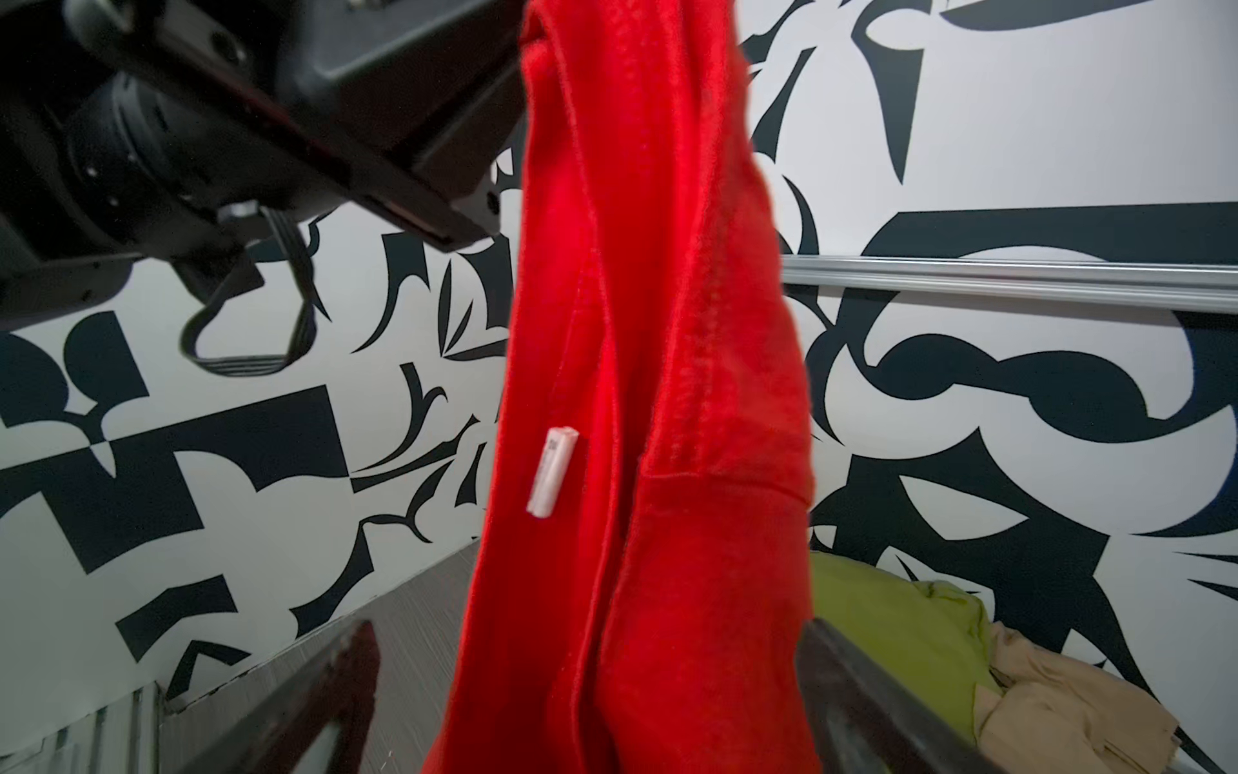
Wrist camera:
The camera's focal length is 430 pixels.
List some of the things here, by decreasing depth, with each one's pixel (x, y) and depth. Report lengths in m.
- green cloth garment: [933, 637]; 0.441 m
- beige cloth garment: [1059, 713]; 0.385 m

